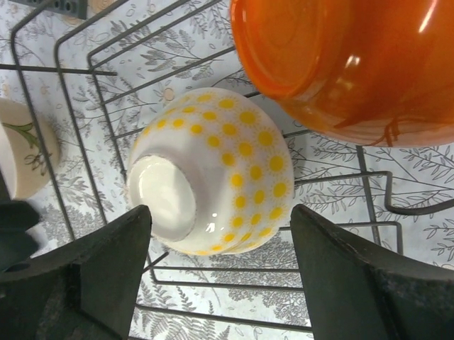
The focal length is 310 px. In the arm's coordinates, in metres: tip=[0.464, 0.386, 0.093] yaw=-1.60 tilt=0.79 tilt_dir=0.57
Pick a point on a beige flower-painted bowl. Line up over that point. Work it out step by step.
Beige flower-painted bowl: pixel (5, 113)
Going straight down, the gripper lands at: (238, 200)
Error right in the picture ~ -0.246 m
Error up in the picture ~ 0.041 m
Picture right, in the arm's axes = (cos(yaw), sin(yaw)) = (cos(-1.60), sin(-1.60)) = (-0.029, -1.000)
Picture up, in the arm's axes = (-sin(yaw), cos(yaw)) = (1.000, -0.029)
Move = error right * picture right + error up * picture up = -0.246 * (-0.029, -1.000) + 0.041 * (1.000, -0.029) = (0.048, 0.245) m
Target = tip + move = (0.464, 0.386) + (0.048, 0.245) = (0.512, 0.631) m
Distance to move = sqrt(0.048**2 + 0.245**2) = 0.250 m
Already lined up (within 0.02 m)? 0.250 >= 0.02, so no
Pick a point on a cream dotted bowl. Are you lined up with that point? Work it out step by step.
Cream dotted bowl: pixel (211, 178)
Going straight down, the gripper lands at: (238, 200)
Error right in the picture ~ -0.012 m
Error up in the picture ~ 0.012 m
Picture right, in the arm's axes = (cos(yaw), sin(yaw)) = (cos(-1.60), sin(-1.60)) = (-0.029, -1.000)
Picture up, in the arm's axes = (-sin(yaw), cos(yaw)) = (1.000, -0.029)
Move = error right * picture right + error up * picture up = -0.012 * (-0.029, -1.000) + 0.012 * (1.000, -0.029) = (0.012, 0.012) m
Target = tip + move = (0.464, 0.386) + (0.012, 0.012) = (0.476, 0.398) m
Distance to move = sqrt(0.012**2 + 0.012**2) = 0.017 m
Lined up (within 0.02 m)? 0.017 < 0.02, so yes
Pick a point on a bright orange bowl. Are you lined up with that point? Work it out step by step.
Bright orange bowl: pixel (391, 72)
Going straight down, the gripper lands at: (238, 200)
Error right in the picture ~ 0.068 m
Error up in the picture ~ 0.060 m
Picture right, in the arm's axes = (cos(yaw), sin(yaw)) = (cos(-1.60), sin(-1.60)) = (-0.029, -1.000)
Picture up, in the arm's axes = (-sin(yaw), cos(yaw)) = (1.000, -0.029)
Move = error right * picture right + error up * picture up = 0.068 * (-0.029, -1.000) + 0.060 * (1.000, -0.029) = (0.058, -0.070) m
Target = tip + move = (0.464, 0.386) + (0.058, -0.070) = (0.522, 0.316) m
Distance to move = sqrt(0.058**2 + (-0.070)**2) = 0.091 m
Lined up (within 0.02 m)? 0.091 >= 0.02, so no
